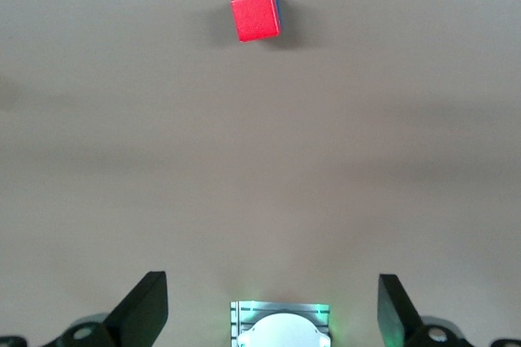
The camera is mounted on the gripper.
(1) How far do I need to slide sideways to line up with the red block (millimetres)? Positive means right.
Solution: -39
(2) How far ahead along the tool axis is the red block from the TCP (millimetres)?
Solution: 286
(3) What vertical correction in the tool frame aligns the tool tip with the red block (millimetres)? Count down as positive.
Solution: -194
